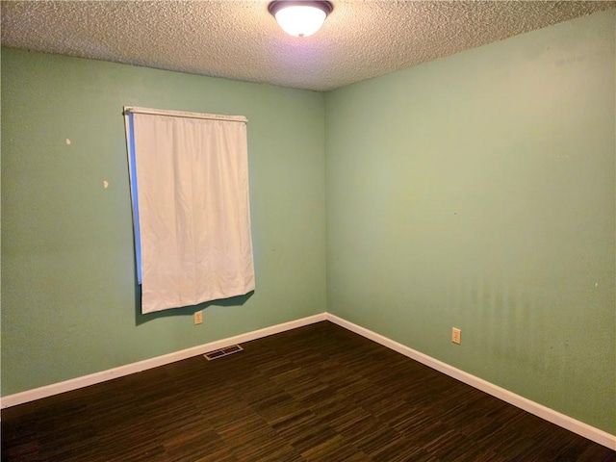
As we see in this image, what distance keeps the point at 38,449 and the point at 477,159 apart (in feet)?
10.7

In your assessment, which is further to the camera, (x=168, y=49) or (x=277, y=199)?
(x=277, y=199)

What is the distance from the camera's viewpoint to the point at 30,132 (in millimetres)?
2514

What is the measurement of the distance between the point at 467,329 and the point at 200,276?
2165 millimetres

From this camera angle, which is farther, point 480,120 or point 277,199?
point 277,199

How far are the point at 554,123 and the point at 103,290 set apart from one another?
3.24 metres

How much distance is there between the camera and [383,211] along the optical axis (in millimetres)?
3361

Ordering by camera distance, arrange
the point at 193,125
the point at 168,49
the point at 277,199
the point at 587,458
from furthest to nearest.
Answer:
the point at 277,199, the point at 193,125, the point at 168,49, the point at 587,458

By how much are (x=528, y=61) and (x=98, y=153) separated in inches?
116

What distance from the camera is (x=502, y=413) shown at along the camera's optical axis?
242 centimetres

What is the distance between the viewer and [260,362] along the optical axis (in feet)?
10.4

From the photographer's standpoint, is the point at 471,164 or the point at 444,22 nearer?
the point at 444,22

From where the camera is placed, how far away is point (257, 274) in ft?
11.8

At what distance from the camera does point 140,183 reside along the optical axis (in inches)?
113

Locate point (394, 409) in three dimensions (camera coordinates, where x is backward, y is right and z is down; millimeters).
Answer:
(-2490, 569, 1179)

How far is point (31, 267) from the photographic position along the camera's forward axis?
2.57 meters

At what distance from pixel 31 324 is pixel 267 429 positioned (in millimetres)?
1775

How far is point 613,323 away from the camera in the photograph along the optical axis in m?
2.06

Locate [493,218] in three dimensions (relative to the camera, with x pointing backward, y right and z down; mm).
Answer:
(-2555, 1255, -81)

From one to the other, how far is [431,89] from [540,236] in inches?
52.1

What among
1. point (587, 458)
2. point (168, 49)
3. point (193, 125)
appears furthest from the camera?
point (193, 125)

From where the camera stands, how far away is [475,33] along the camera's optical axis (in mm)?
2281

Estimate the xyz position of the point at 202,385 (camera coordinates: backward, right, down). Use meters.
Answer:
(-2.82, -0.79, 1.16)
